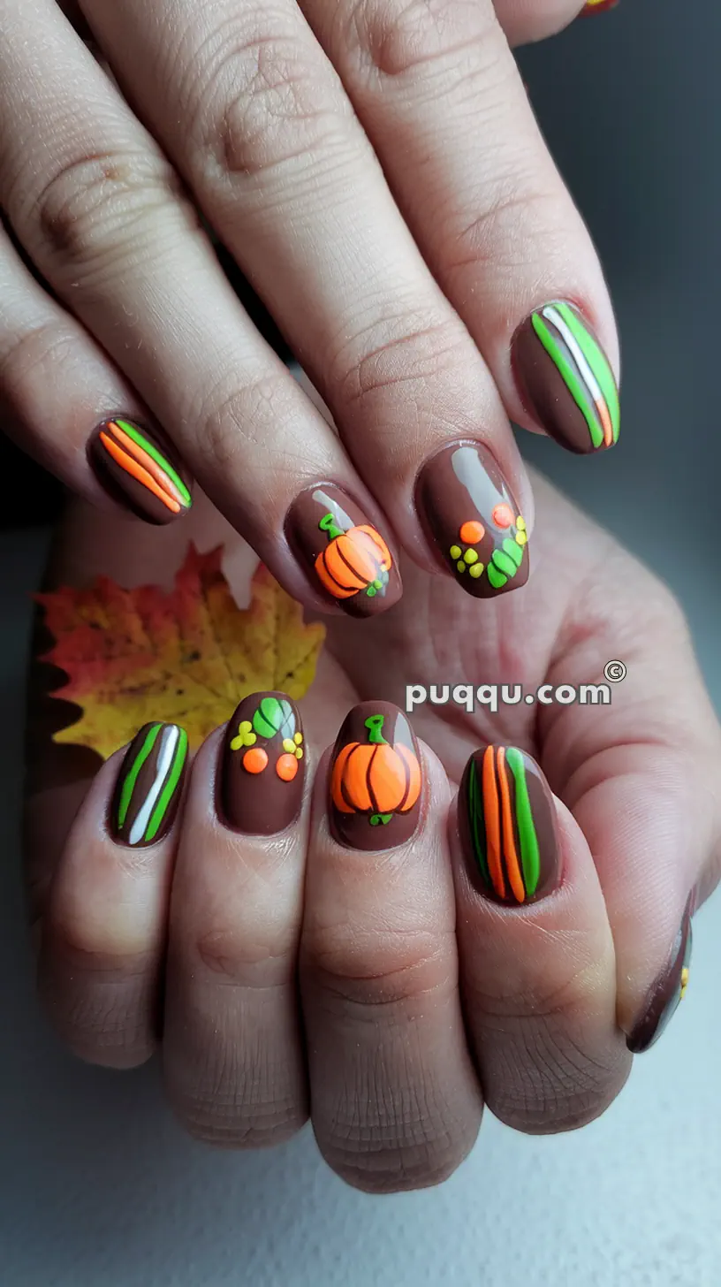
* **camera range to the dried maple leaf:** 16 cm
* **viewer distance to the spot at pixel 691,395:** 18 cm
* **camera range to the spot at pixel 497,476:** 13 cm
* **the spot at pixel 349,346 z-depth:** 13 cm
* **3D dist the spot at pixel 497,476 to the dried maple leaf at 174,651:** 5 cm
* **estimated depth of the spot at pixel 461,627:** 16 cm
